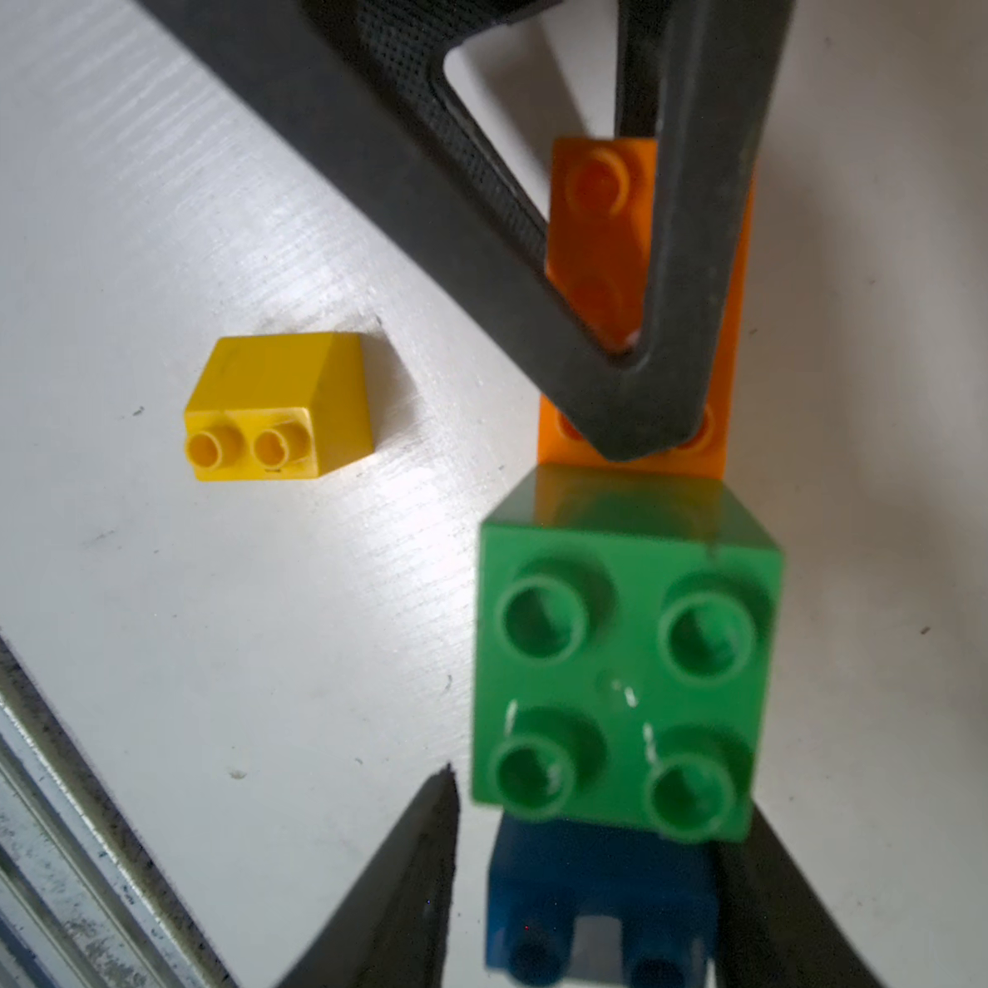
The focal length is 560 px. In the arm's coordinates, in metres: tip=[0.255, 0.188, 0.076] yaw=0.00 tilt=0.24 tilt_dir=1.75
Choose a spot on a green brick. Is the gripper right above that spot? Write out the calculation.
Green brick: at (621, 674)
Spot straight below the gripper: (567, 811)
Gap right in the picture ~ 0.008 m
Gap up in the picture ~ 0.037 m
Picture right, in the arm's axes = (cos(yaw), sin(yaw)) = (cos(0.00), sin(0.00)) = (1.000, 0.000)
Picture up, in the arm's axes = (-sin(yaw), cos(yaw)) = (0.000, 1.000)
Move = gap right * picture right + gap up * picture up = 0.008 * (1.000, 0.000) + 0.037 * (0.000, 1.000) = (0.008, 0.037) m
New position = tip + move = (0.255, 0.188) + (0.008, 0.037) = (0.263, 0.225) m
Length of the move = sqrt(0.008**2 + 0.037**2) = 0.038 m
Lined up (within 0.02 m)? 0.038 >= 0.02, so no
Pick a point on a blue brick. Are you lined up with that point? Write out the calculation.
Blue brick: at (596, 907)
Spot straight below the gripper: (567, 811)
Gap right in the picture ~ 0.005 m
Gap up in the picture ~ 0.007 m (measured in the arm's xy plane; from this camera angle, the point appears below the landing spot)
Picture right, in the arm's axes = (cos(yaw), sin(yaw)) = (cos(0.00), sin(0.00)) = (1.000, 0.000)
Picture up, in the arm's axes = (-sin(yaw), cos(yaw)) = (0.000, 1.000)
Move = gap right * picture right + gap up * picture up = 0.005 * (1.000, 0.000) + 0.007 * (0.000, 1.000) = (0.005, 0.007) m
New position = tip + move = (0.255, 0.188) + (0.005, 0.007) = (0.260, 0.195) m
Length of the move = sqrt(0.005**2 + 0.007**2) = 0.009 m
Lined up (within 0.02 m)? 0.009 < 0.02, so yes
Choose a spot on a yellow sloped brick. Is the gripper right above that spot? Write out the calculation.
Yellow sloped brick: at (275, 407)
Spot straight below the gripper: (567, 811)
Gap right in the picture ~ -0.068 m
Gap up in the picture ~ 0.060 m
Picture right, in the arm's axes = (cos(yaw), sin(yaw)) = (cos(0.00), sin(0.00)) = (1.000, 0.000)
Picture up, in the arm's axes = (-sin(yaw), cos(yaw)) = (0.000, 1.000)
Move = gap right * picture right + gap up * picture up = -0.068 * (1.000, 0.000) + 0.060 * (0.000, 1.000) = (-0.068, 0.060) m
New position = tip + move = (0.255, 0.188) + (-0.068, 0.060) = (0.187, 0.248) m
Length of the move = sqrt((-0.068)**2 + 0.060**2) = 0.091 m
Lined up (within 0.02 m)? 0.091 >= 0.02, so no
